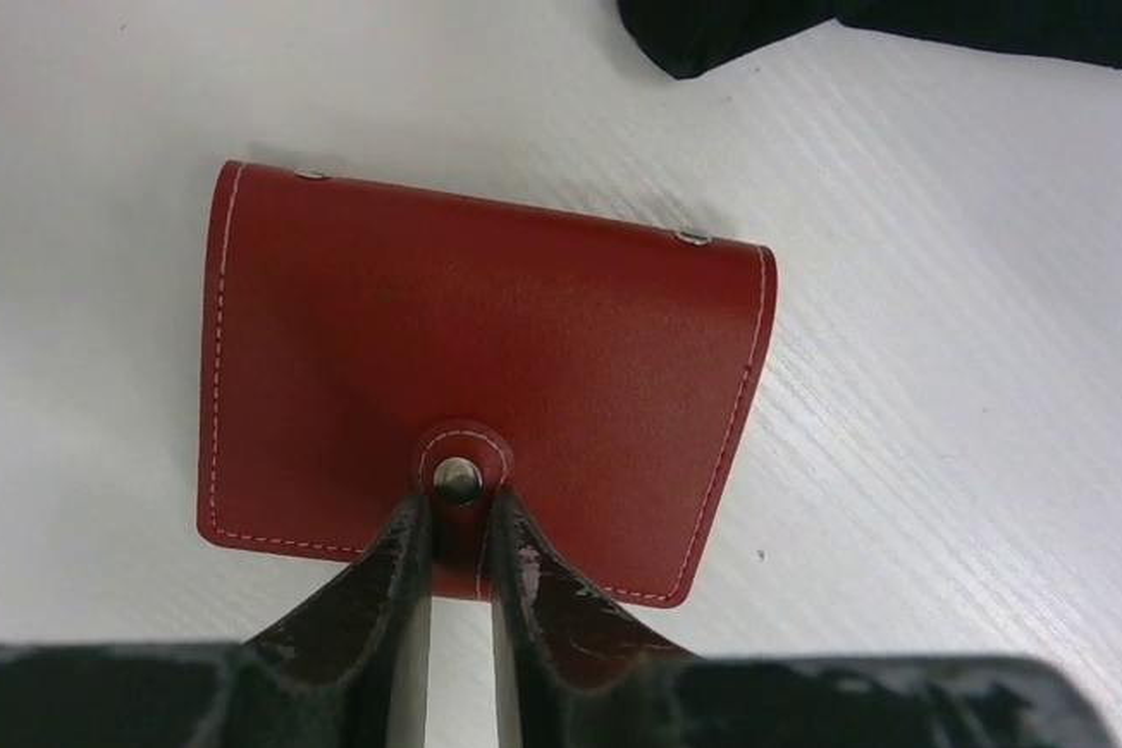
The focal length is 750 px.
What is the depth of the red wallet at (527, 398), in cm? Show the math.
True span ≈ 10.2 cm
Edges: (203, 350), (741, 431)
Span in the image = √((741 − 203)² + (431 − 350)²) = 544 px
Depth = focal length × true span / span in the image = 750 × 10.2 / 544 = 14.1 cm
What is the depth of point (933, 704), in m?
0.03
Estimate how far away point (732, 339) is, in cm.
13.8
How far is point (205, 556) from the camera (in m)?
0.16
